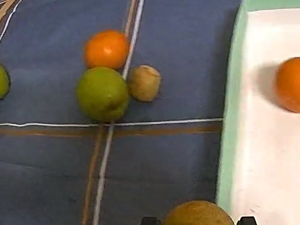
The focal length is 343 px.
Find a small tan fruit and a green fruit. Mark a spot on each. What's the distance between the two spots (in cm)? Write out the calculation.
Small tan fruit: pixel (144, 83), depth ≈ 24.6 cm
Green fruit: pixel (102, 93), depth ≈ 23.4 cm
Difference in the image plane ≈ 3.0 cm
Depth difference = 24.6 - 23.4 = 1.2 cm
Straight-line distance = sqrt(difference in the image plane^2 + depth difference^2) = sqrt(3.0^2 + 1.2^2) = 3.2 cm
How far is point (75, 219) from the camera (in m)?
0.23
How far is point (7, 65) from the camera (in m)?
0.34
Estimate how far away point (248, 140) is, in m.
0.22
